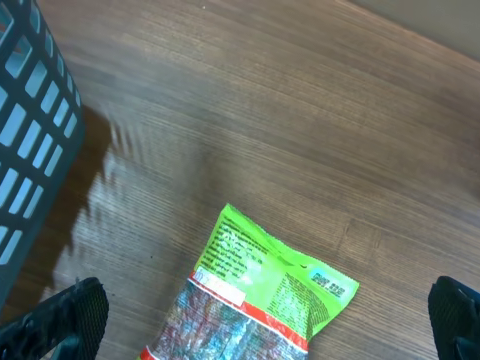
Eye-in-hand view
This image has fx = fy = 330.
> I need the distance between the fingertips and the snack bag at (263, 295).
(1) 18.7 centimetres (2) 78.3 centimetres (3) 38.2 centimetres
(1)
